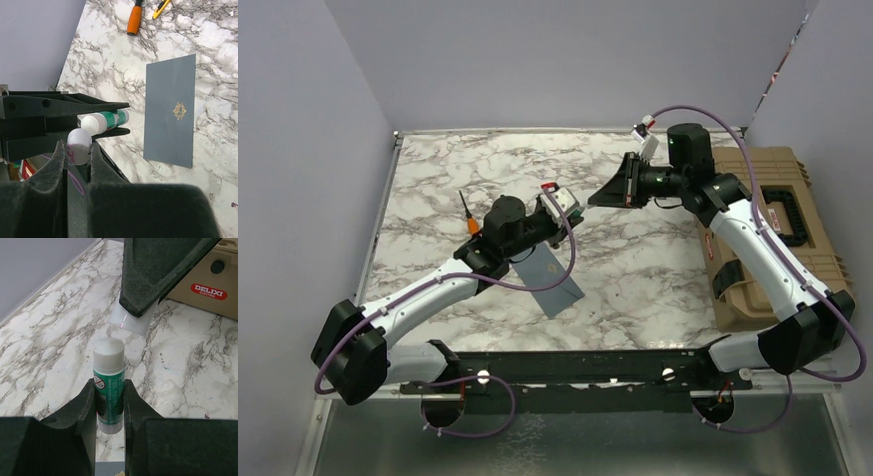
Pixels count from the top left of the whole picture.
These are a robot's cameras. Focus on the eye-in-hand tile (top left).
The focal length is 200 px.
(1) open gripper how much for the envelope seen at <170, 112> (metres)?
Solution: roughly 0.107 m
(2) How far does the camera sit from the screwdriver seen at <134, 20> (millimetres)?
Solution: roughly 460 mm
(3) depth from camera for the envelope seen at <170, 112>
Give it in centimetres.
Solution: roughly 40.8 cm
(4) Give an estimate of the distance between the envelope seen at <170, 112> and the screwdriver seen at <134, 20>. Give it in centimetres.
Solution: roughly 23.6 cm
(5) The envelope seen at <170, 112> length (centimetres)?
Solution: roughly 22.1 cm
